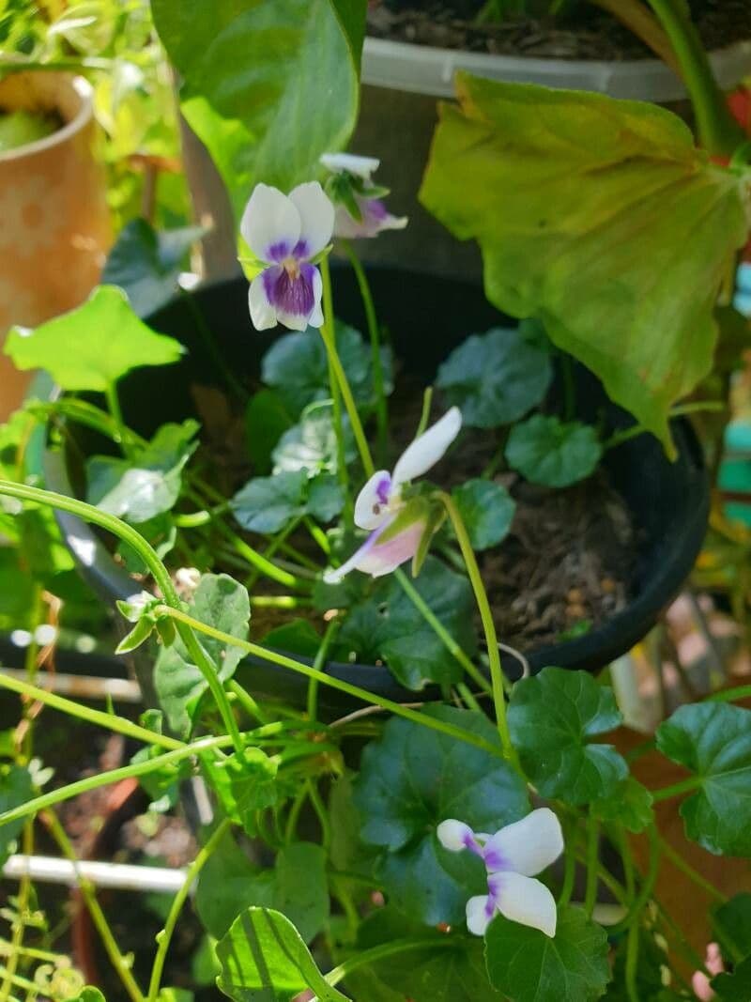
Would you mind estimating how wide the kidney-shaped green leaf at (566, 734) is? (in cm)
I'd put it at 2.6 centimetres.
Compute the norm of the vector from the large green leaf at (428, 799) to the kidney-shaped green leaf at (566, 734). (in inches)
My estimate is 1.3 inches.
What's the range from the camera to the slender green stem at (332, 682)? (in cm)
I'd say 30.7 centimetres.
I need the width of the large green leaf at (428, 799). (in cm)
4.2 centimetres or so.
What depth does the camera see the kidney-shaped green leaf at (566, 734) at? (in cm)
About 30.4 centimetres from the camera.
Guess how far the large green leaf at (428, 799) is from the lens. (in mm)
Roughly 318 millimetres from the viewpoint.
